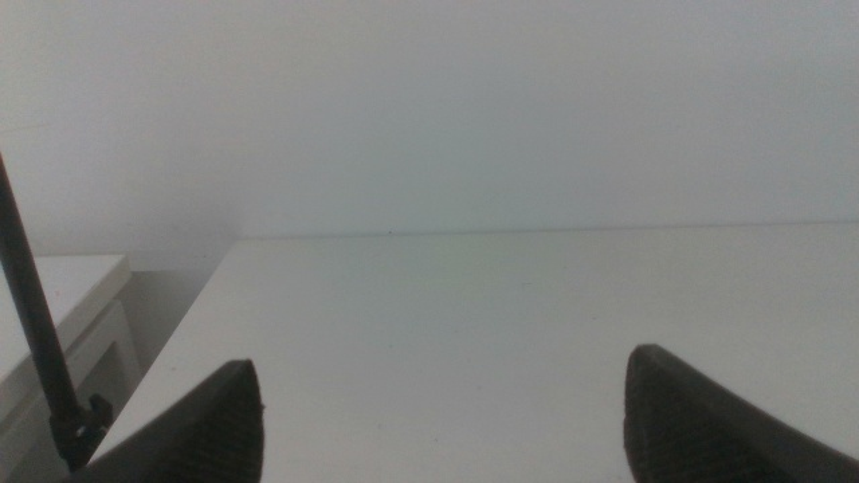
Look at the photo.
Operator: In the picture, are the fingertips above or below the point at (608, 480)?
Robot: above
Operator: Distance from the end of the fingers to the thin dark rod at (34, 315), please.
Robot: 16.8 in
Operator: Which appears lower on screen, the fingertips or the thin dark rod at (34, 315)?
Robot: the fingertips
